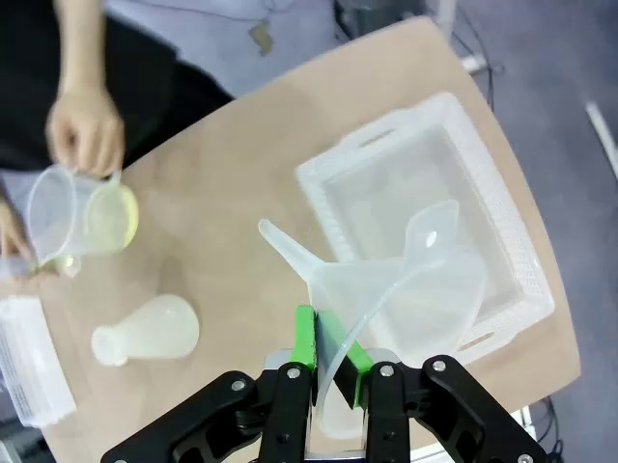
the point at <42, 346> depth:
22.5 inches
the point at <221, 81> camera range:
59.0 inches
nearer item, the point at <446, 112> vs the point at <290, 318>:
the point at <446, 112>
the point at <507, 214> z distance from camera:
14.4 inches
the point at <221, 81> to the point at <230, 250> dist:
50.3 inches
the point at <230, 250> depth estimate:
19.9 inches
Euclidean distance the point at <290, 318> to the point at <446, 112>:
13.6 inches
